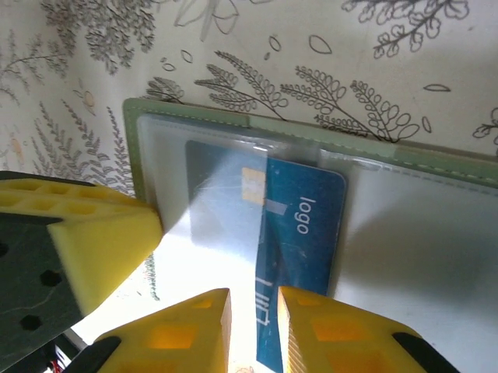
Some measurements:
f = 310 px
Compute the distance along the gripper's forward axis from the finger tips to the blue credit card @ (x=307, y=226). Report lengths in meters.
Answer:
0.009 meters
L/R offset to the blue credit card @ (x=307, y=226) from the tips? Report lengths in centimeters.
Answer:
right 1.6 centimeters
